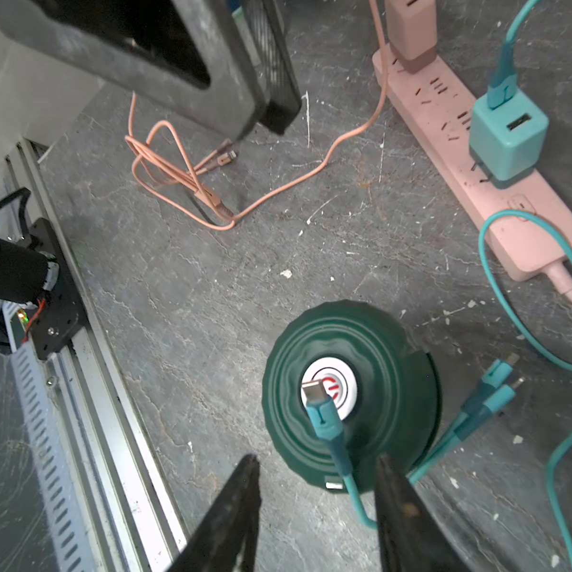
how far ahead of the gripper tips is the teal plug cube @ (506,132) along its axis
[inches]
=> 5.6 in forward.
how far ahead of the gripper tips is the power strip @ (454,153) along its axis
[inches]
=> 7.7 in forward.
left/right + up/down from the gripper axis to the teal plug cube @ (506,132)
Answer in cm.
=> It's 10.5 cm to the right and 7.9 cm up in the gripper's frame.
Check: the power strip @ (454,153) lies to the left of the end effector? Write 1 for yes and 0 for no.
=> 0
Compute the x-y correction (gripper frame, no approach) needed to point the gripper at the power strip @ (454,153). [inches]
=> The in-plane displacement from the gripper axis to the power strip @ (454,153) amounts to 3.9 in to the right and 2.5 in up.
